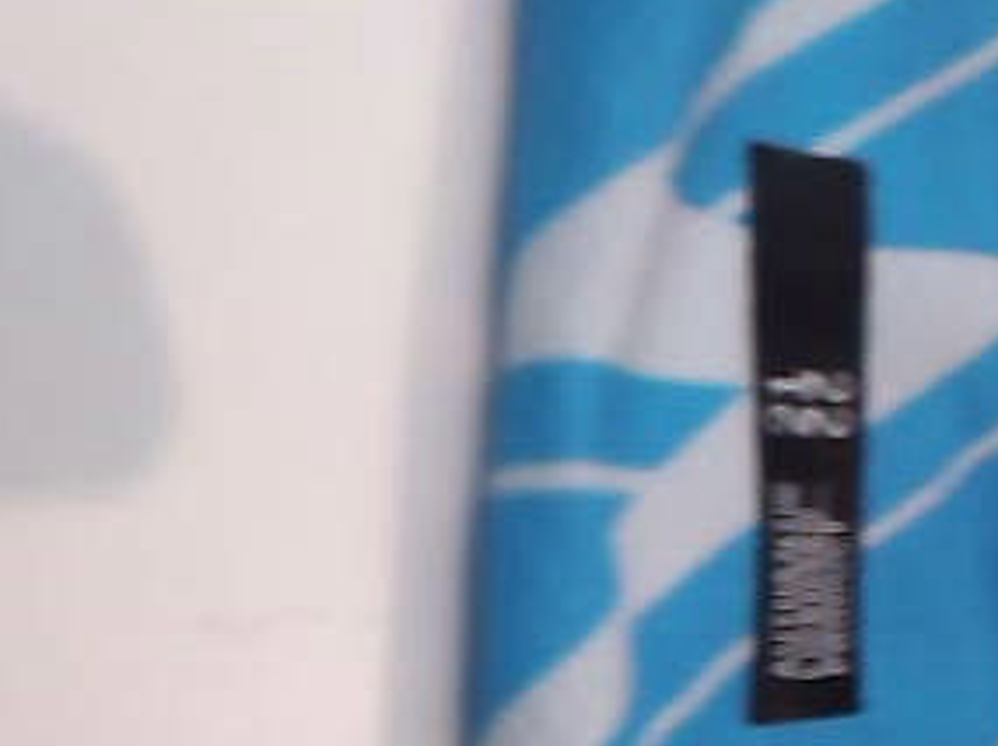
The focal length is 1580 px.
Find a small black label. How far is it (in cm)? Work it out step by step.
Location: (810, 197)
Endpoints: (808, 155), (808, 716)
Apparent size = 716 - 155 = 561 px
True size ≈ 5.4 cm
Distance from the camera = focal length × true size / apparent size = 1580 × 5.4 / 561 = 15.2 cm
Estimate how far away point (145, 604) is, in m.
0.111
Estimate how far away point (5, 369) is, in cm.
10.4
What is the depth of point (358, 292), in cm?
12.1
